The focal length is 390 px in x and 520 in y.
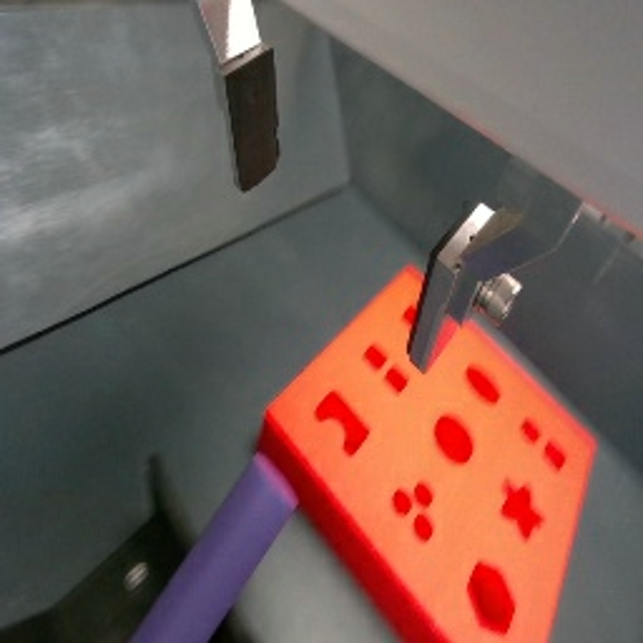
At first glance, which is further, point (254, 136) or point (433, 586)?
point (433, 586)

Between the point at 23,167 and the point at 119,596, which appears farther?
the point at 23,167

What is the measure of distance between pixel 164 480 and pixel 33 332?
191 mm

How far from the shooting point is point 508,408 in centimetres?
37.8

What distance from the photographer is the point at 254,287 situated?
1.464ft

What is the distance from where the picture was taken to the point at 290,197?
0.527 m

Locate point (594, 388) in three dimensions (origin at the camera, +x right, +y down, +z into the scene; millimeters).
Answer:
(327, 58, 453)

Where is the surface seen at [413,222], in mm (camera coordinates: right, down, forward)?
(141, -106, 557)

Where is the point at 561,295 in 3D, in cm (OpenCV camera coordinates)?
(29.1, -2.3, 45.8)

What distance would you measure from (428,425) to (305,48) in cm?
43.0

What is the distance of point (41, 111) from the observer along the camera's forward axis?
34.8 centimetres

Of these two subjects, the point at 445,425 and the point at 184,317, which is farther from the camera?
the point at 184,317

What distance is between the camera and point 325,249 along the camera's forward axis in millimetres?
512

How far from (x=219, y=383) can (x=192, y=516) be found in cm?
9.7

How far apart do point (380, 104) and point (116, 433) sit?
1.496ft

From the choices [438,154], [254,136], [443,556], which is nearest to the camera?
[254,136]

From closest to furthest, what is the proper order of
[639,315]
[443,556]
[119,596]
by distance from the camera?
[119,596] → [443,556] → [639,315]

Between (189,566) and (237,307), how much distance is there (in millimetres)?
243

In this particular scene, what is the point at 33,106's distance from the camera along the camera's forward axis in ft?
1.130

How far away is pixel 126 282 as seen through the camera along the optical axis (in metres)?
0.390

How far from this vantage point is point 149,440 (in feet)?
1.068

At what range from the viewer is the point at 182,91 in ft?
1.419

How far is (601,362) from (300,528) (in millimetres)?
374
